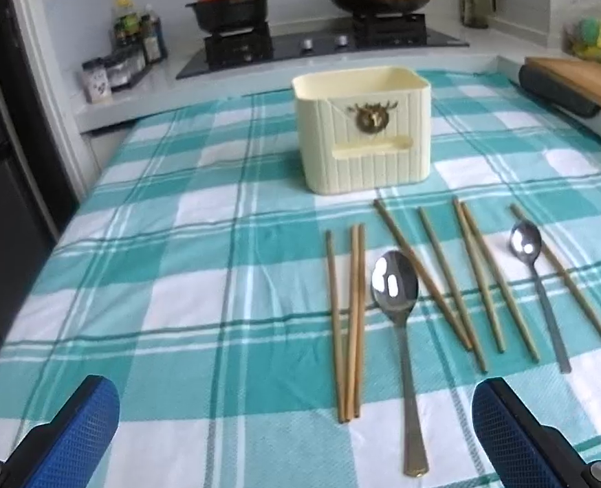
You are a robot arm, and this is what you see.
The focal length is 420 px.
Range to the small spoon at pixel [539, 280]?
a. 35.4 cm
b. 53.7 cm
a.
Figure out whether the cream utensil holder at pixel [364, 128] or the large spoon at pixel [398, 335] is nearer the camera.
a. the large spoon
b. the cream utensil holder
a.
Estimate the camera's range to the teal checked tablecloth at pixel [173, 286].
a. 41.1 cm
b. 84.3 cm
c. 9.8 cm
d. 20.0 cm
a.
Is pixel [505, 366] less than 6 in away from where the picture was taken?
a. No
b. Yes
a.
